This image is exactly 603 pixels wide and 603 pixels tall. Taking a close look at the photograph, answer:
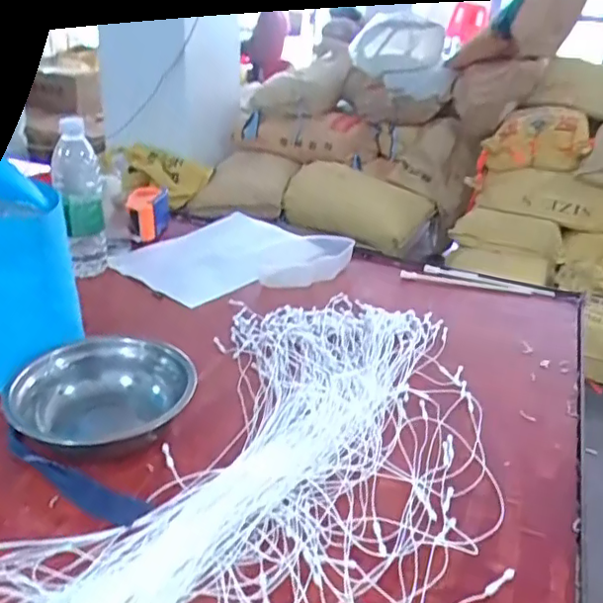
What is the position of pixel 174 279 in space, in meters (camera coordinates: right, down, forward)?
(-0.197, -0.035, 0.921)

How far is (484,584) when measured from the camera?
427 millimetres

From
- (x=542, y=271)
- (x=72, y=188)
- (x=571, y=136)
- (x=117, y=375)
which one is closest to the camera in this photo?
(x=117, y=375)

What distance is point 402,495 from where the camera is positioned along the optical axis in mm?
498

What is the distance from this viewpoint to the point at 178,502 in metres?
0.470

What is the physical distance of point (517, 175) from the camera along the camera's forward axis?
2.432 meters

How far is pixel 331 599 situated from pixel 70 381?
0.319 metres

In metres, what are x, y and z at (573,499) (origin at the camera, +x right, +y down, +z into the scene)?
(0.231, 0.168, 0.502)

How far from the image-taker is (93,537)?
17.35 inches

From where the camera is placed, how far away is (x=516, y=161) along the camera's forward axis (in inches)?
94.99

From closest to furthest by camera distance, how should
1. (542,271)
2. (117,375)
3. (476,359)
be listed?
(117,375) → (476,359) → (542,271)

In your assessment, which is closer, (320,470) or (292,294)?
(320,470)

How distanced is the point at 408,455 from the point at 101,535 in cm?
26.7

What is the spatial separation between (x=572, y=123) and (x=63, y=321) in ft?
6.722

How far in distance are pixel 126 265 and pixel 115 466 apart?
0.470 meters

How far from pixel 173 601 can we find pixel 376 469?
0.200 metres

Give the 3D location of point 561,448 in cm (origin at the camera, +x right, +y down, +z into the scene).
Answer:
(24.7, 13.9, 56.1)

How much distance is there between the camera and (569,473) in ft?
1.739

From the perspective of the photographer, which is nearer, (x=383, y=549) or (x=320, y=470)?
(x=383, y=549)

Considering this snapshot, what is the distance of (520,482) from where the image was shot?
51.9 cm

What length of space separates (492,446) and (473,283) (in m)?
0.381

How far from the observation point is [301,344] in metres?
0.689
